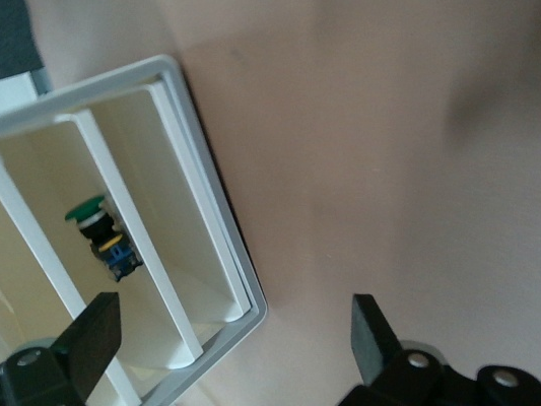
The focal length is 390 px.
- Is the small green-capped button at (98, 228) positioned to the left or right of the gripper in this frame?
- Left
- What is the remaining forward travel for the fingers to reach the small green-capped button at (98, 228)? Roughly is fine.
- 20 centimetres
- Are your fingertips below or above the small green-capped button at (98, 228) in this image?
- Below
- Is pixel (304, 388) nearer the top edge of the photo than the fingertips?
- No
